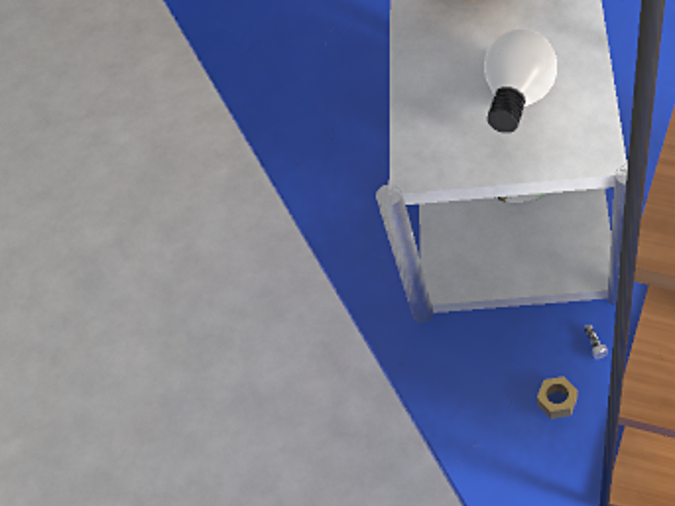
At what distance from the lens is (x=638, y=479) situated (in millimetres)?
725

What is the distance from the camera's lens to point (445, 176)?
2.397ft

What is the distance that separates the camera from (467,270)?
0.880m

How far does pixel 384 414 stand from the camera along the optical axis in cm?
164.9

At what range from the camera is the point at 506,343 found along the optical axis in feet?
2.762

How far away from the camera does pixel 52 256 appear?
6.654 feet

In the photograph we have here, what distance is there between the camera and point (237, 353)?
1794mm
